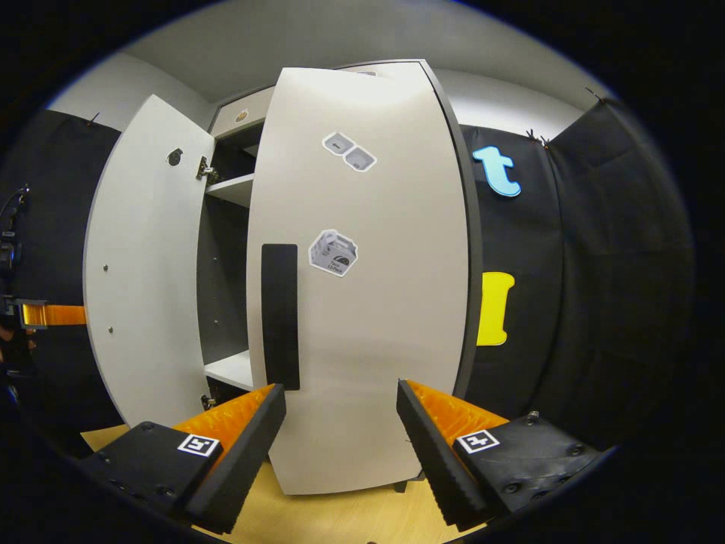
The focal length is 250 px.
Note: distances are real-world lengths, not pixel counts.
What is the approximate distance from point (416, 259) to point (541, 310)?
93.9 cm

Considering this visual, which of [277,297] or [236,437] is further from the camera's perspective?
[277,297]

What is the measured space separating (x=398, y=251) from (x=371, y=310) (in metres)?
0.08

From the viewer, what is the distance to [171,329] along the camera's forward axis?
0.33 m

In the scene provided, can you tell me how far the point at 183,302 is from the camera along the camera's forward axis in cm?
36.5

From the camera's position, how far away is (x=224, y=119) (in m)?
0.42

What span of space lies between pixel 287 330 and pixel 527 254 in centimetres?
100.0

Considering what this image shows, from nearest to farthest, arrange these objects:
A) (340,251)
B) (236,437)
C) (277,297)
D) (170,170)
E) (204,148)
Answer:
(236,437), (277,297), (340,251), (170,170), (204,148)

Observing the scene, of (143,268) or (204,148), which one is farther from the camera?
(204,148)

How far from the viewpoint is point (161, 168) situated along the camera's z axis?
0.29 metres

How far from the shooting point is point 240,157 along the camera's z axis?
1.717 ft

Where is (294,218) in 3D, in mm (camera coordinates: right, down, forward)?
(-74, -68, 255)

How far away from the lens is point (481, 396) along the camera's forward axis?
853 mm

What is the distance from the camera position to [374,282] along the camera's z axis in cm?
25.1

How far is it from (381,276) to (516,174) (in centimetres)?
105.9

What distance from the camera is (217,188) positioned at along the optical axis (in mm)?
426

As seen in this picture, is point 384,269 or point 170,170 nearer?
point 384,269

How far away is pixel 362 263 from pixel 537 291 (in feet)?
3.11

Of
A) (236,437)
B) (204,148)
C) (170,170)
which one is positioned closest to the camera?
(236,437)

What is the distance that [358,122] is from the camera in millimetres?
259

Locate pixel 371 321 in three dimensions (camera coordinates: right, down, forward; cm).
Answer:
(1.0, 5.9, 25.0)

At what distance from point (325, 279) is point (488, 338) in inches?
35.15

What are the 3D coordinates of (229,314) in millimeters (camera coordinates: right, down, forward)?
(-318, 117, 508)
